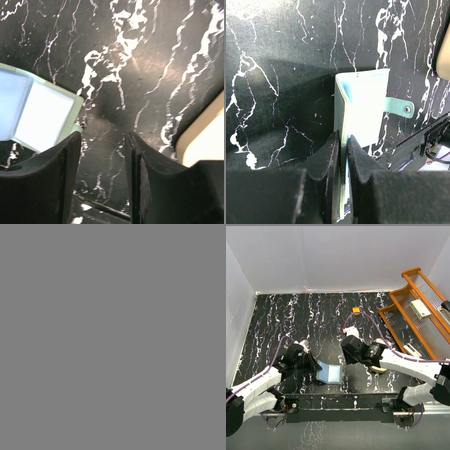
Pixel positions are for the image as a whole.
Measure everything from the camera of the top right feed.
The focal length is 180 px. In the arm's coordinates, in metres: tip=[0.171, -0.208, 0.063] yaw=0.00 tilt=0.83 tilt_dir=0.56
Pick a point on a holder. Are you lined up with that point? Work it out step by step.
Holder: at (363, 100)
Going straight down, the gripper lands at: (310, 115)
Offset right in the image ≈ 0.059 m
Offset up in the image ≈ 0.005 m
Image right, in the arm's axes = (cos(yaw), sin(yaw)) = (cos(0.00), sin(0.00)) = (1.000, 0.000)
Image up, in the arm's axes = (-sin(yaw), cos(yaw)) = (0.000, 1.000)
Move = offset right · image right + offset up · image up = 0.059 · (1.000, 0.000) + 0.005 · (0.000, 1.000) = (0.059, 0.005) m
New position = tip + move = (0.171, -0.208) + (0.059, 0.005) = (0.230, -0.203) m
Length of the move = √(0.059² + 0.005²) = 0.059 m
Lined up (within 0.02 m)? 0.059 ≥ 0.02, so no
